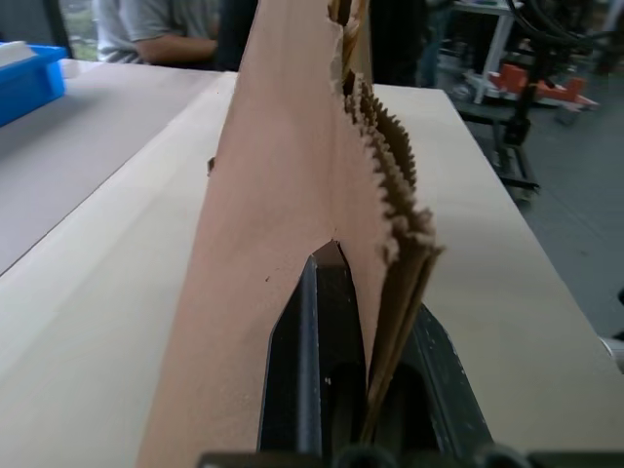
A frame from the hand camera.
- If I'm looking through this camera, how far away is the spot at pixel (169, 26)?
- 114.7 cm
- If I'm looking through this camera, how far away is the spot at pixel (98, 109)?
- 47.3 cm
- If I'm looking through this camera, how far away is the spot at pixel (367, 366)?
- 6.4 cm
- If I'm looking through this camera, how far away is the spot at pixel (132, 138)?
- 41.4 cm
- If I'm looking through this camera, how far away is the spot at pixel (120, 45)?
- 114.2 cm
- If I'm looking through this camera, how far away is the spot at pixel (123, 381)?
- 18.8 cm
